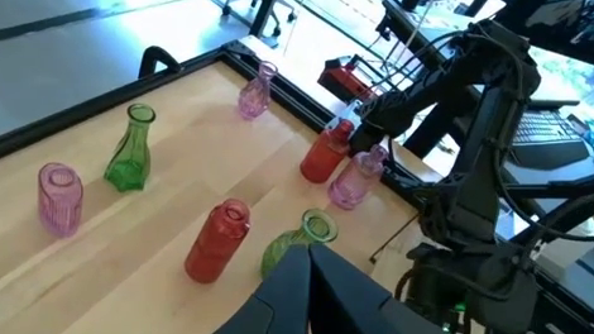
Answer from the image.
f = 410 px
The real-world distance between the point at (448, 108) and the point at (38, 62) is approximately 6ft.
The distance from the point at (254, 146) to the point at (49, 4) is 7ft.
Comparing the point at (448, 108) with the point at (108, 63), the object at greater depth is the point at (108, 63).
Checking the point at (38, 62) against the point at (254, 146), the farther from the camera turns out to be the point at (38, 62).
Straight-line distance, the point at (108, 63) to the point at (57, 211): 6ft.
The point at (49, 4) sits 7ft from the camera.
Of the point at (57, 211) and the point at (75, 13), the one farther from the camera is the point at (75, 13).
